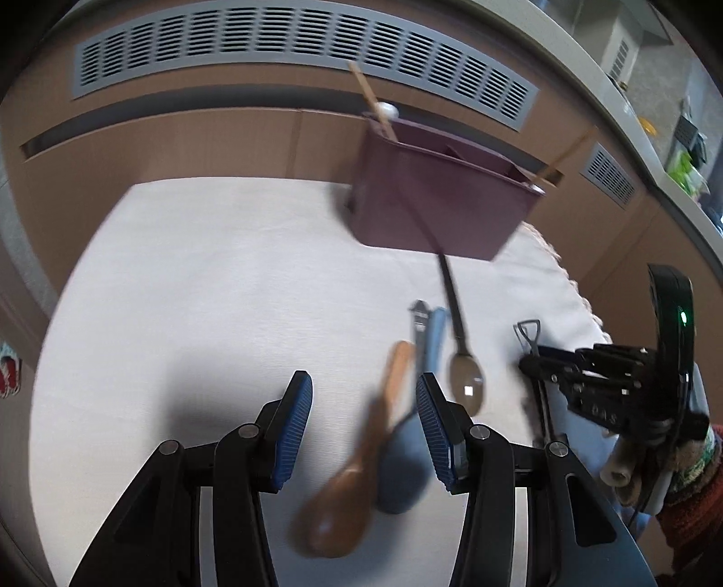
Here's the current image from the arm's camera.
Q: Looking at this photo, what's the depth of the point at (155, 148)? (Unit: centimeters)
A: About 21.5 cm.
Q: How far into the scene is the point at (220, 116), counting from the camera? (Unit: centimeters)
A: About 21.9 cm.
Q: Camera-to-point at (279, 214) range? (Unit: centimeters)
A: About 25.2 cm.
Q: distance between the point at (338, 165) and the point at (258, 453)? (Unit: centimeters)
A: About 31.6 cm.
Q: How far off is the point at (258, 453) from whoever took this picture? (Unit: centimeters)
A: About 6.9 cm.
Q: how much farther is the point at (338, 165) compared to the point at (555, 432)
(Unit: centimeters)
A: About 13.3 cm.
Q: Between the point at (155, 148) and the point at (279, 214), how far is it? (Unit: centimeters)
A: About 18.7 cm.
